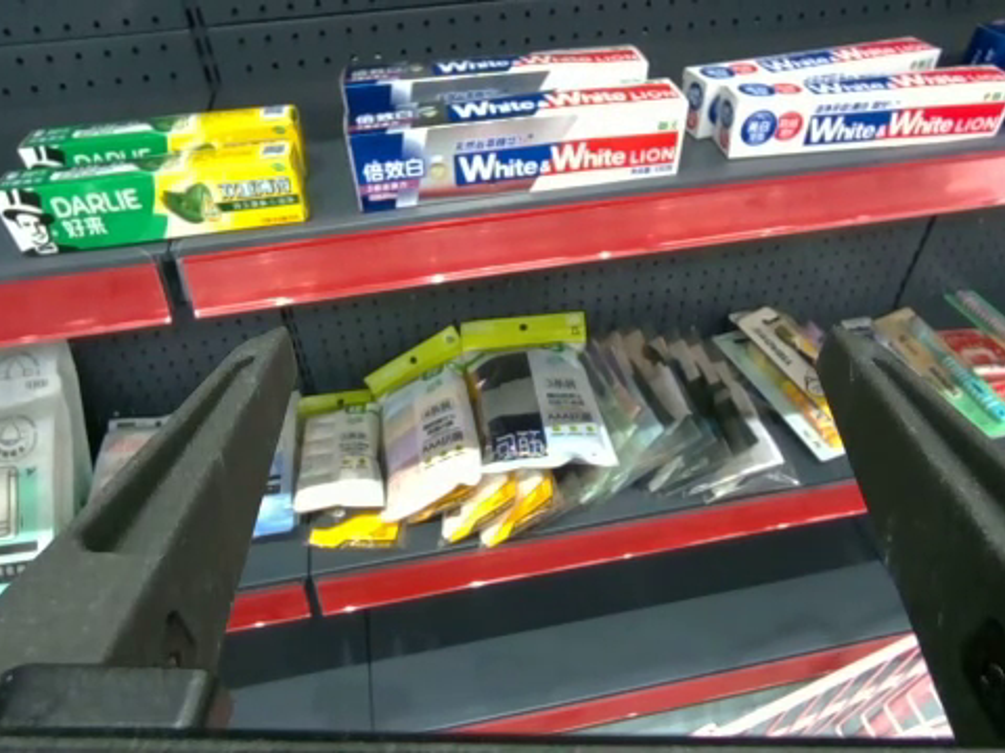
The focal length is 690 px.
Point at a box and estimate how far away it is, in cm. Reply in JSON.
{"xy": [574, 137], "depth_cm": 46.3}
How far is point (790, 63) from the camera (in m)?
0.531
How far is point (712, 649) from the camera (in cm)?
104.7
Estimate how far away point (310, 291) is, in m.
0.469
